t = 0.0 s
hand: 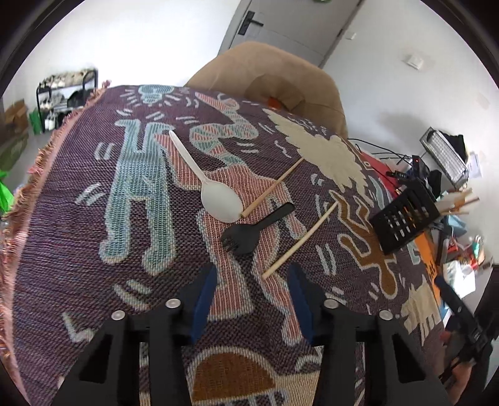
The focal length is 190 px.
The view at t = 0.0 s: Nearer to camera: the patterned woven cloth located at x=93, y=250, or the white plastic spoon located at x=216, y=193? the patterned woven cloth
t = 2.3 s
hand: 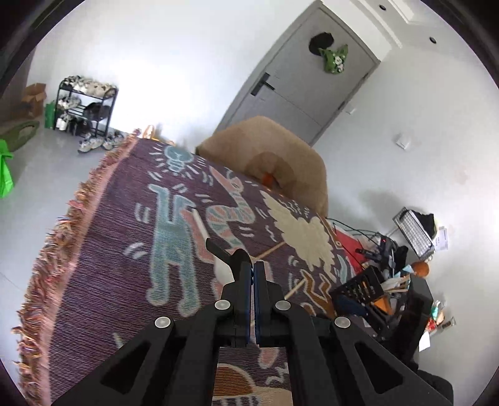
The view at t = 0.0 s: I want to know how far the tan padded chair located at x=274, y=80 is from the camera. 20.6 in
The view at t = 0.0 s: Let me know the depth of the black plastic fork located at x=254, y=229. 7.5 in
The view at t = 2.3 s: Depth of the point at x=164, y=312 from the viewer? 7.7 in
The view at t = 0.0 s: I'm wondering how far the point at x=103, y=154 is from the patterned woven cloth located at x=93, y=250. 4.9 in
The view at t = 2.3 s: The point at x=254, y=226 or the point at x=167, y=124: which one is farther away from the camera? the point at x=167, y=124
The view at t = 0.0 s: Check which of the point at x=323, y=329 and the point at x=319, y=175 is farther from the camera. the point at x=319, y=175
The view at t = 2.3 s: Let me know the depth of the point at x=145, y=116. 53.2 in
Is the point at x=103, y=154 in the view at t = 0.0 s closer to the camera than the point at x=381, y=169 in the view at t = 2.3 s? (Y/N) Y
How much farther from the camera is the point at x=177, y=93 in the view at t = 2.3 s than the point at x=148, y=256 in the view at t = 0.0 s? 44.5 in
